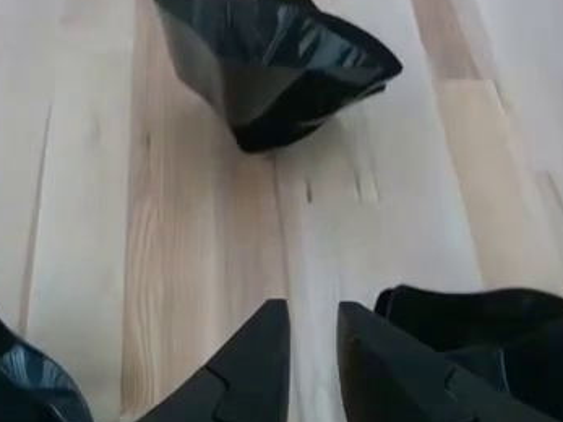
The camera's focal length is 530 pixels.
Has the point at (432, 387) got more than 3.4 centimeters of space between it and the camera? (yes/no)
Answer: Yes.
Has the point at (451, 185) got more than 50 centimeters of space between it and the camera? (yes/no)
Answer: No.
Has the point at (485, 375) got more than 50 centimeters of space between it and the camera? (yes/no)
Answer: No.
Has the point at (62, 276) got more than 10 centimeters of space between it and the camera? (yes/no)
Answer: Yes.
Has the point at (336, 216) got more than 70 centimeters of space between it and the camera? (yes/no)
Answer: No.
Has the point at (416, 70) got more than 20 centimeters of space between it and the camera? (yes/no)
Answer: Yes.
